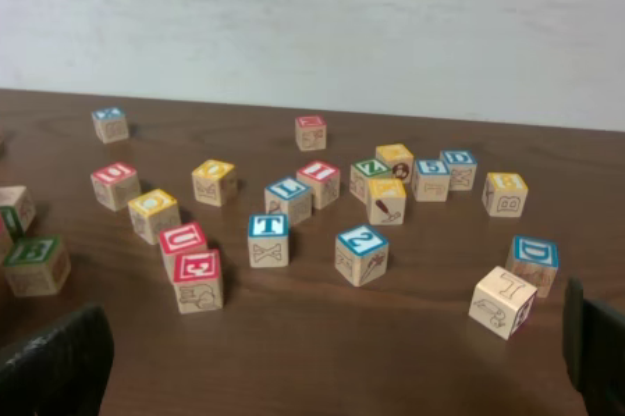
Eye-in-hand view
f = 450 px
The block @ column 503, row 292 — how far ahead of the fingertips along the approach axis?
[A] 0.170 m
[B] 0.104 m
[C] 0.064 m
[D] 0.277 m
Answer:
A
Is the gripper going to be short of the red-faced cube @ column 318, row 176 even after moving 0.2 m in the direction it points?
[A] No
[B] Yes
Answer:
B
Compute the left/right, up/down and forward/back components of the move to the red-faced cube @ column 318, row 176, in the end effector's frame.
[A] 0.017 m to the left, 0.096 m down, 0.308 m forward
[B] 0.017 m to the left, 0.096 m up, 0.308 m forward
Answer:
A
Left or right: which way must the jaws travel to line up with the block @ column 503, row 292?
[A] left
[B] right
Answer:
B
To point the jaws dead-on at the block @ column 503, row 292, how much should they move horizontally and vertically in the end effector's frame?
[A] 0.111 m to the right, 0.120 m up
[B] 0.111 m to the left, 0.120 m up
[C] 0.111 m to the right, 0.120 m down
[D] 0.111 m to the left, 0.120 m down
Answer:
C
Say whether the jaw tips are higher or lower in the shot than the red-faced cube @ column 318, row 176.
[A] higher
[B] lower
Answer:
B
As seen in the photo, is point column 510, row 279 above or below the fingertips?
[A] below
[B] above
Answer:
B
